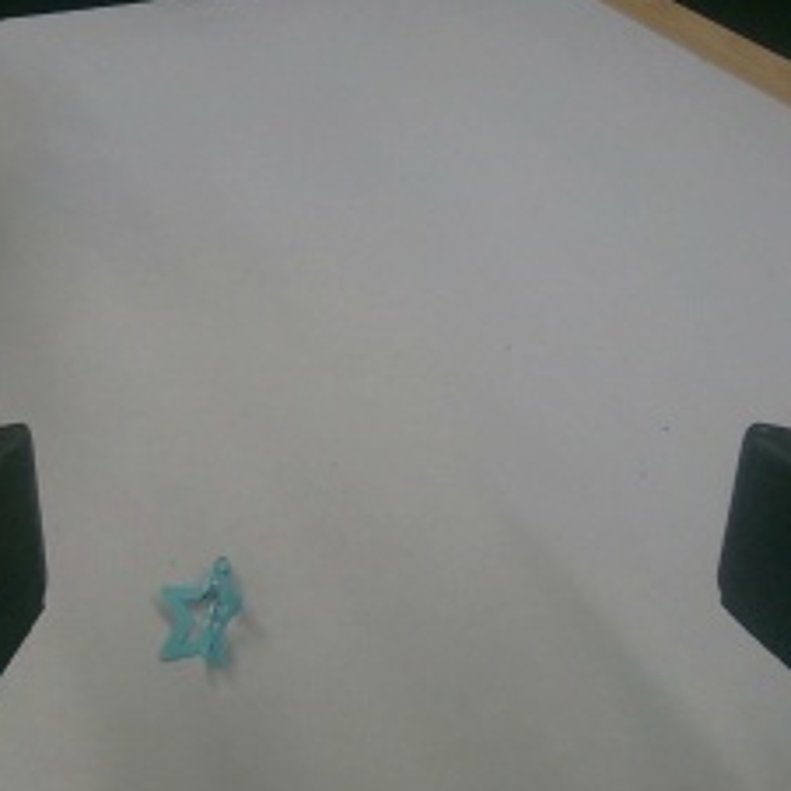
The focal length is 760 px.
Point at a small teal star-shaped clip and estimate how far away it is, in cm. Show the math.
Position in the image: (194, 642)
Opposite edges: (166, 612), (239, 612)
Size in pixels = 239 - 166 = 73 px
Actual size ≈ 2.0 cm
Depth = focal length · actual size / size in pixels = 760 · 2.0 / 73 = 20.8 cm
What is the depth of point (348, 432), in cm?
25.5
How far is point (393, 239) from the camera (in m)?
0.33
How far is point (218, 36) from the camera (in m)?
0.46
